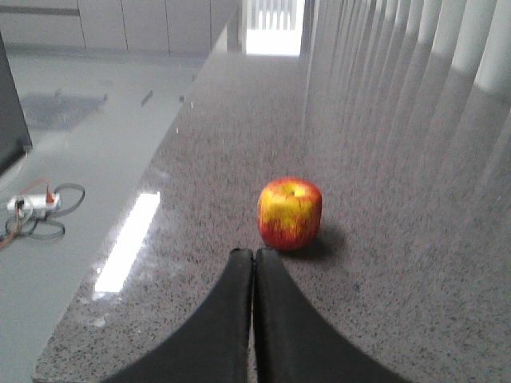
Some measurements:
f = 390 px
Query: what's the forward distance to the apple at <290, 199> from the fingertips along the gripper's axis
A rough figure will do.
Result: Around 25 cm to go.
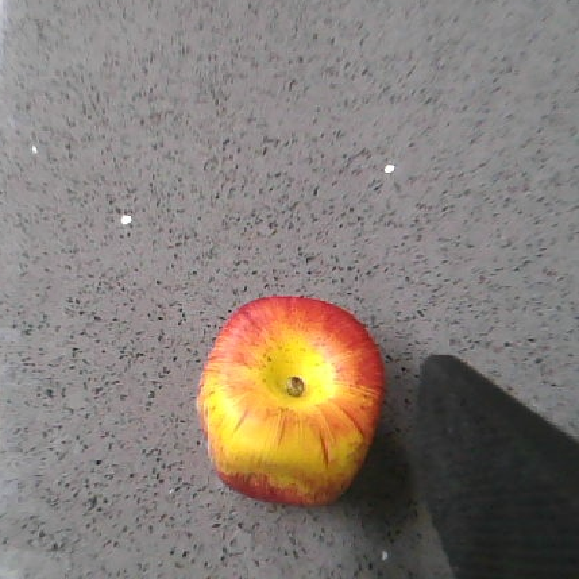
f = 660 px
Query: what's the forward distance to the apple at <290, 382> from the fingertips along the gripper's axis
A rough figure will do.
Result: Around 9 cm to go.
